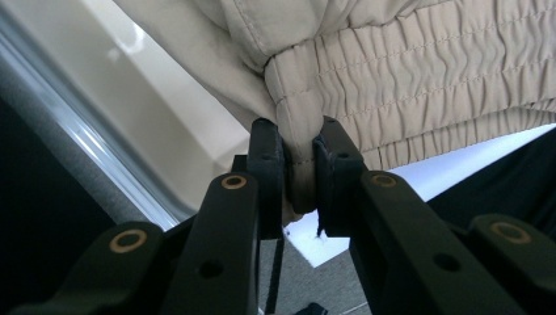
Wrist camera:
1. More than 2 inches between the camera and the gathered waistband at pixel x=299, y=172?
yes
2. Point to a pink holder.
I don't see a pink holder.
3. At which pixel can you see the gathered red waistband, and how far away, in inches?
I don't see any gathered red waistband in this image.
